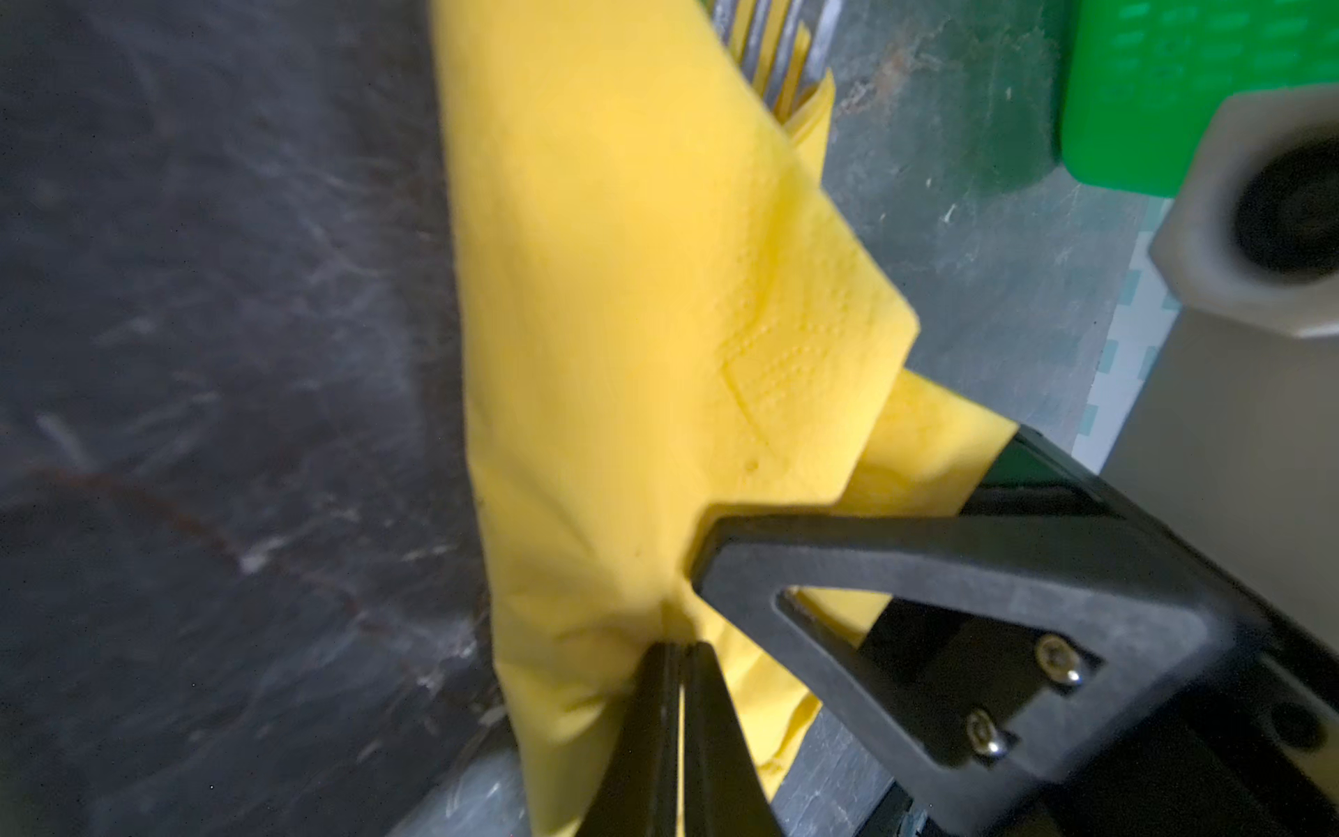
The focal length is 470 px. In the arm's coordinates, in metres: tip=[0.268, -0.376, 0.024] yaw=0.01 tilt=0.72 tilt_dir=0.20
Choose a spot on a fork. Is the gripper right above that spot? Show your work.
Fork: pixel (778, 62)
Spot straight below the gripper: (634, 635)
Offset right in the picture ~ 0.034 m
Offset up in the picture ~ 0.107 m
Picture right, in the arm's axes = (cos(yaw), sin(yaw)) = (cos(0.01), sin(0.01)) = (1.000, 0.010)
Picture up, in the arm's axes = (-sin(yaw), cos(yaw)) = (-0.010, 1.000)
Move = offset right * picture right + offset up * picture up = 0.034 * (1.000, 0.010) + 0.107 * (-0.010, 1.000) = (0.033, 0.107) m
New position = tip + move = (0.268, -0.376) + (0.033, 0.107) = (0.301, -0.269) m
Distance to move = sqrt(0.033**2 + 0.107**2) = 0.112 m
Lined up (within 0.02 m)? 0.112 >= 0.02, so no
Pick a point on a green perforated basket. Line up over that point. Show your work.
Green perforated basket: pixel (1164, 56)
Spot straight below the gripper: (634, 635)
Offset right in the picture ~ 0.193 m
Offset up in the picture ~ 0.129 m
Picture right, in the arm's axes = (cos(yaw), sin(yaw)) = (cos(0.01), sin(0.01)) = (1.000, 0.010)
Picture up, in the arm's axes = (-sin(yaw), cos(yaw)) = (-0.010, 1.000)
Move = offset right * picture right + offset up * picture up = 0.193 * (1.000, 0.010) + 0.129 * (-0.010, 1.000) = (0.192, 0.131) m
New position = tip + move = (0.268, -0.376) + (0.192, 0.131) = (0.460, -0.245) m
Distance to move = sqrt(0.192**2 + 0.131**2) = 0.232 m
Already lined up (within 0.02 m)? 0.232 >= 0.02, so no
